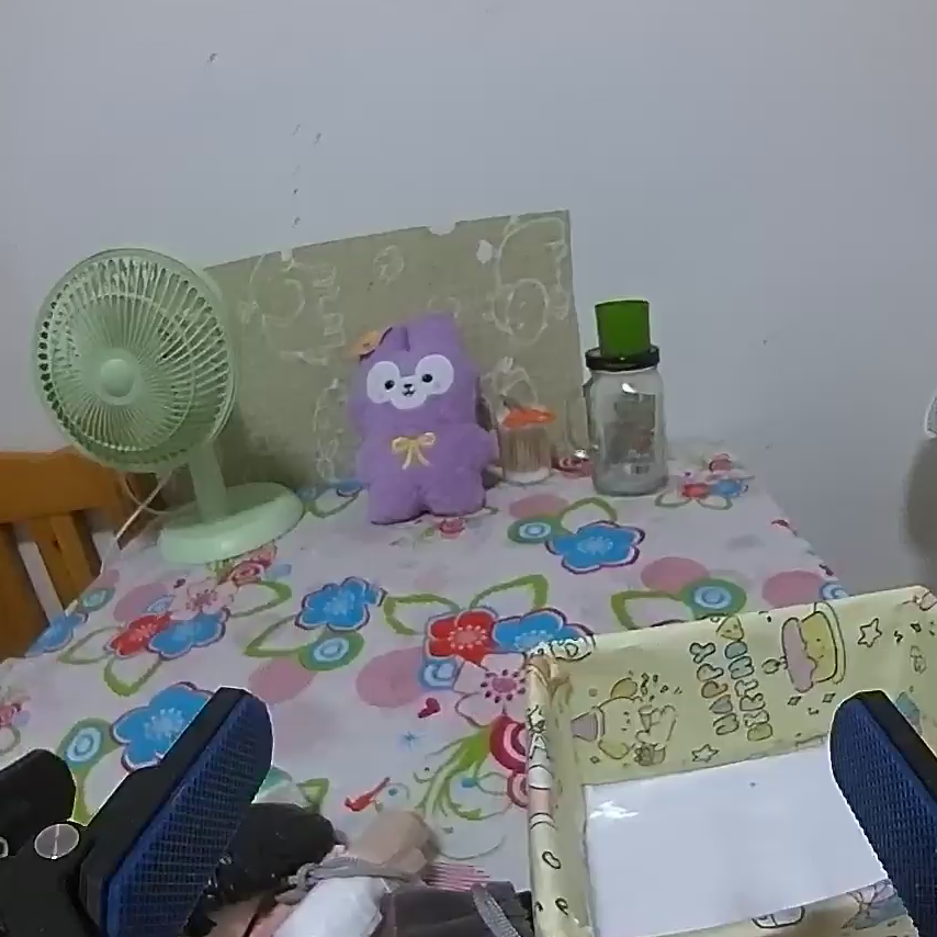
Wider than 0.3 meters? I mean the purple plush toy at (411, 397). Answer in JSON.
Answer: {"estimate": false}
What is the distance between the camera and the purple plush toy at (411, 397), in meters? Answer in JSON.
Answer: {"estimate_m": 0.661}
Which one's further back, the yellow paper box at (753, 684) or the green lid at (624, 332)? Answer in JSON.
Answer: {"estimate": "green lid"}
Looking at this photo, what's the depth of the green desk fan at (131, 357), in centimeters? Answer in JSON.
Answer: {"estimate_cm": 49.7}
